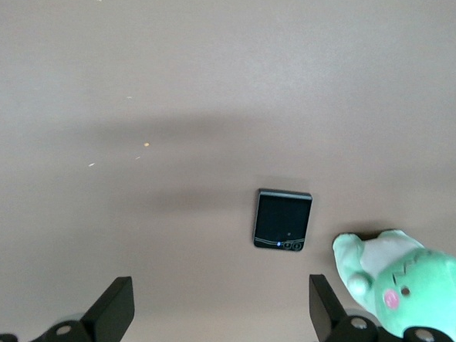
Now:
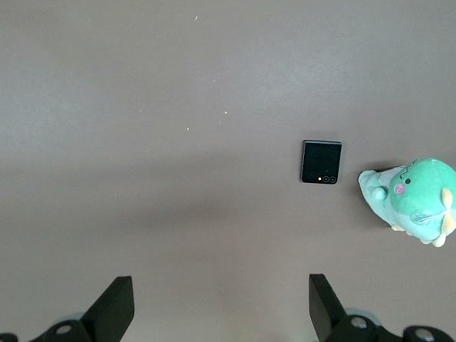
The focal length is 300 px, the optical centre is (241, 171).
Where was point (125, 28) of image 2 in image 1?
out of view
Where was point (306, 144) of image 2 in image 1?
[262, 197]
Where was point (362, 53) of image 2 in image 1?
[349, 70]
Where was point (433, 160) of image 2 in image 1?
[448, 264]
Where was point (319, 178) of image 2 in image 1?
[279, 244]
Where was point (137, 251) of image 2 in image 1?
[25, 324]
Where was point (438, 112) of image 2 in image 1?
[450, 160]
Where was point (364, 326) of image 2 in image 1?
on the gripper
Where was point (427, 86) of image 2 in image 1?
[438, 124]
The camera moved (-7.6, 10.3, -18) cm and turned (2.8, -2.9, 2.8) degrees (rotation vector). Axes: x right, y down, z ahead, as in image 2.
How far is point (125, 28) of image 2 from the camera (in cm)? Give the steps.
In image 1: out of view, so can't triangulate
Depth: about 55.2 cm
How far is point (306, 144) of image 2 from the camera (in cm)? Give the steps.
In image 1: (262, 197)
Lens distortion: small
With the camera's turn undone = (262, 197) rotated by (-2.8, 2.9, -2.8) degrees = (279, 211)
Shift in y = 211 - 144 = 67 px
Pixels from centre = 211 - 171 = 40 px
Depth = (focal length * move down - pixels from centre * move ahead) / shift = (300 * 10.3 - 40 * (-18)) / 67 = (3090 - (-720)) / 67 = 3810 / 67 = 56.9 cm
